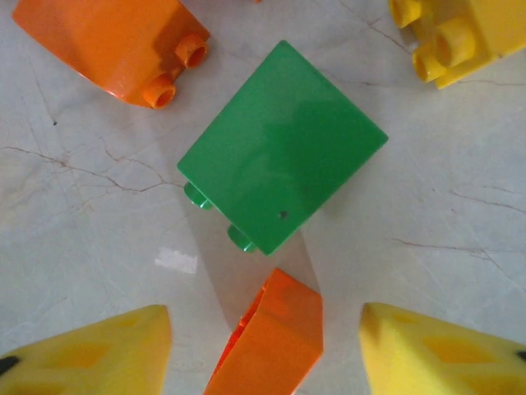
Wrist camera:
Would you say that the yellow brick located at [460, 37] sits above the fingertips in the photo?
yes
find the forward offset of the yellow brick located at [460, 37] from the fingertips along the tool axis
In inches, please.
0.4 in
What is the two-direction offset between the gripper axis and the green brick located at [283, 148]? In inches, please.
0.2 in right / 1.9 in up
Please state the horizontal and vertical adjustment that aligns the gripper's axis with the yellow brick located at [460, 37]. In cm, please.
4.2 cm right / 7.3 cm up
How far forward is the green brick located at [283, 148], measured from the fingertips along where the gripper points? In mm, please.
11 mm
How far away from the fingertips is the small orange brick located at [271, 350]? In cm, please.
1.1 cm
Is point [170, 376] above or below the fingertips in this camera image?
below
